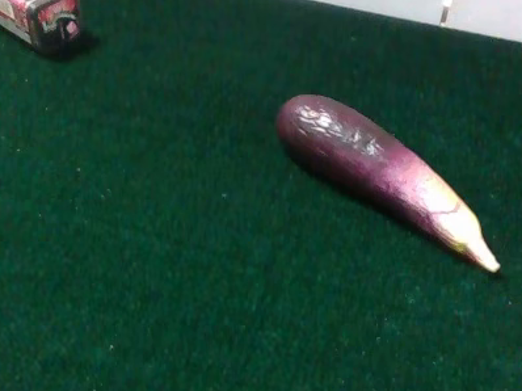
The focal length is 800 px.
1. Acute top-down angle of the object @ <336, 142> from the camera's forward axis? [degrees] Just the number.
54
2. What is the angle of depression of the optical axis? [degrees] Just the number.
46
